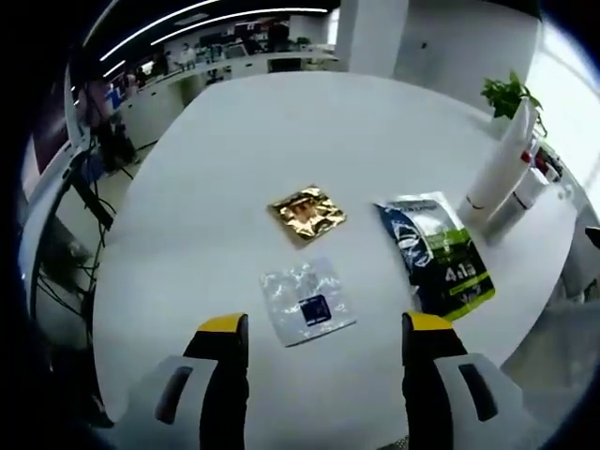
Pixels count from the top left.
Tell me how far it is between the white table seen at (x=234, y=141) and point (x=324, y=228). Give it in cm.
roughly 23.7 centimetres
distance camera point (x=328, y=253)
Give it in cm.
roughly 18.4 centimetres
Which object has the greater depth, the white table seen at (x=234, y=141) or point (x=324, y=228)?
the white table seen at (x=234, y=141)
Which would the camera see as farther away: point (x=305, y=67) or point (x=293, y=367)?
point (x=305, y=67)
